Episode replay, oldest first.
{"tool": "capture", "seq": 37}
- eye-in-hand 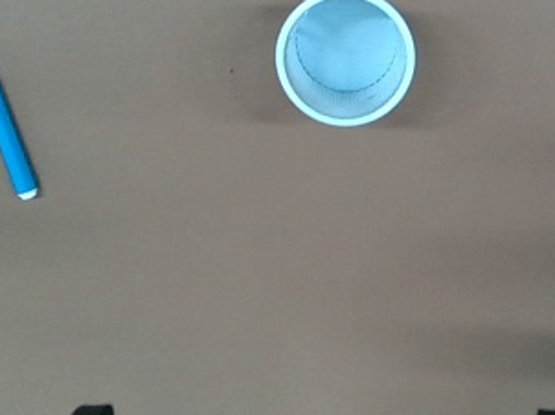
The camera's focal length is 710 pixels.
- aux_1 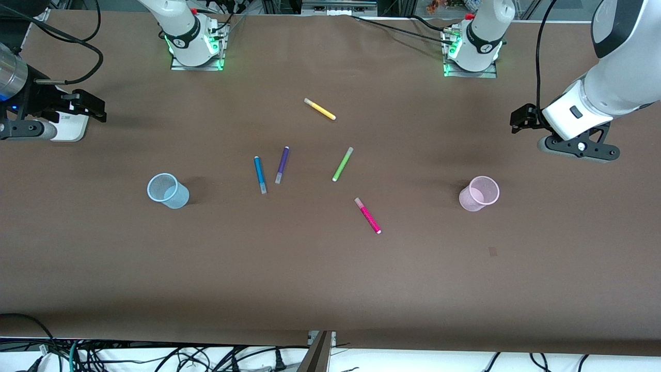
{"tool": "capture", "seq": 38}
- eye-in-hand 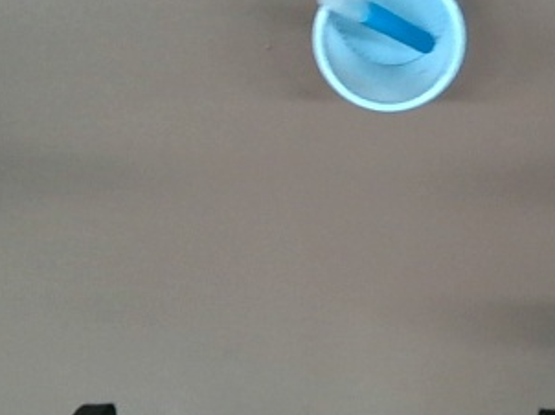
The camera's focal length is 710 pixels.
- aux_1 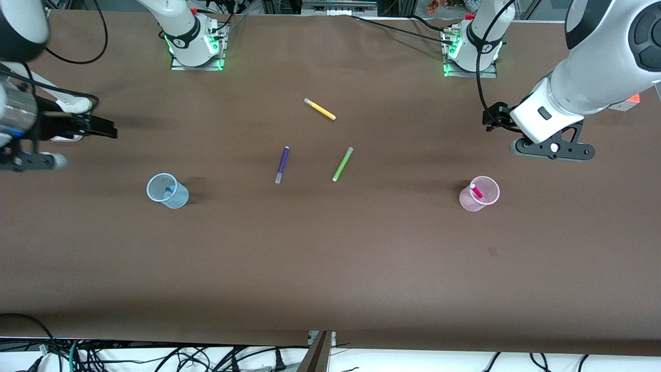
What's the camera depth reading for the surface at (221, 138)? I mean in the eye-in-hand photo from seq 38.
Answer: 57.1 centimeters
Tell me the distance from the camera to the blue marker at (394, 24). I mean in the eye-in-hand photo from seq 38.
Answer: 45.8 centimeters
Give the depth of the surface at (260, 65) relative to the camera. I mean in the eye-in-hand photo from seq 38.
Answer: 54.0 centimeters
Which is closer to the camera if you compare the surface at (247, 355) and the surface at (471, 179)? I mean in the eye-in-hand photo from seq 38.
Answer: the surface at (471, 179)
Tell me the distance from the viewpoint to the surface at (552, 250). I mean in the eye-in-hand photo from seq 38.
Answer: 56.5 centimeters
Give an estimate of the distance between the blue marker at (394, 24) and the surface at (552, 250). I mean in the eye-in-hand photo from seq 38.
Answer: 24.2 centimeters
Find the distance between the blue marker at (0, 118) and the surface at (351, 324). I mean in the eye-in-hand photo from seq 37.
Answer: 33.1 centimeters
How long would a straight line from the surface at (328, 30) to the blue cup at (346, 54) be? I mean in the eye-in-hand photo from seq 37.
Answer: 2.3 centimeters
